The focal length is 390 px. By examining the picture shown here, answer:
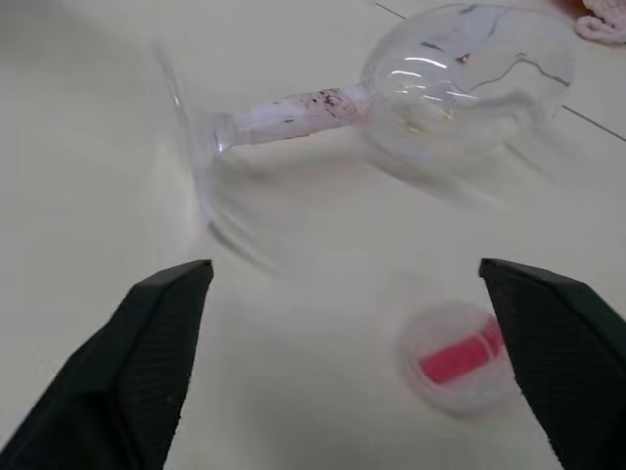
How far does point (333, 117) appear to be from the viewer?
0.17m

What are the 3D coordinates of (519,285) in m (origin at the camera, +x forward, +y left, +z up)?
(0.085, -0.047, -0.011)

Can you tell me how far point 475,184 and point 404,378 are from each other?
11.6 cm

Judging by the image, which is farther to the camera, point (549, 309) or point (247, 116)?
point (247, 116)

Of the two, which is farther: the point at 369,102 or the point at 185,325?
the point at 369,102

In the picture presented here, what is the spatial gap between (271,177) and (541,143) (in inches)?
6.59

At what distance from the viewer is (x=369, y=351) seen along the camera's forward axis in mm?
151

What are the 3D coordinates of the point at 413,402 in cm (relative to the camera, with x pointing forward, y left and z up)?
(14.1, -3.8, -6.1)

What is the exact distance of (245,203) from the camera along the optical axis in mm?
180

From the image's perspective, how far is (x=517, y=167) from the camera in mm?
219

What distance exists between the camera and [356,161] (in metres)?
0.20

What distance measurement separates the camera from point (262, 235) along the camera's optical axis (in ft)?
0.57

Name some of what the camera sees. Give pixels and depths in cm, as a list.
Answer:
- cap (459, 356): 15.4 cm

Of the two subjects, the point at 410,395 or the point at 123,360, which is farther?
the point at 410,395

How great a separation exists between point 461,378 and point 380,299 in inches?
1.70

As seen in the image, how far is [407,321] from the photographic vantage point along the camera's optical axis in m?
0.16

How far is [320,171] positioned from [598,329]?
147 mm

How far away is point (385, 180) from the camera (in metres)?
0.20
